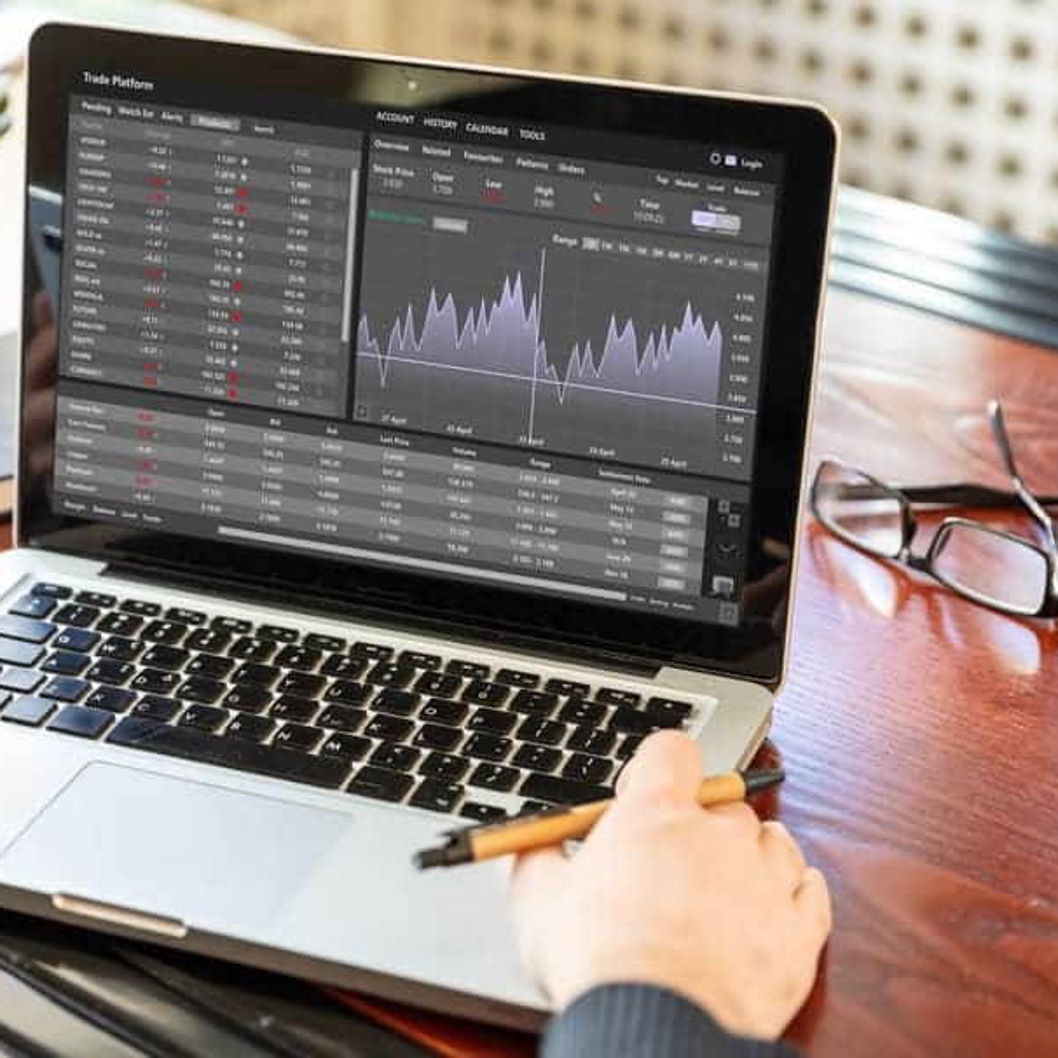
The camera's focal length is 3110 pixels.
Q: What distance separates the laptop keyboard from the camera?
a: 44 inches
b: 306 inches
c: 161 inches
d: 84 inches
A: a
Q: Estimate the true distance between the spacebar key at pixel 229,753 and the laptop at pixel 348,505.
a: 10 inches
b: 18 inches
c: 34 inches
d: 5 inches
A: d
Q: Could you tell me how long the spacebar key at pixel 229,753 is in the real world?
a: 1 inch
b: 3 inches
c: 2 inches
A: b
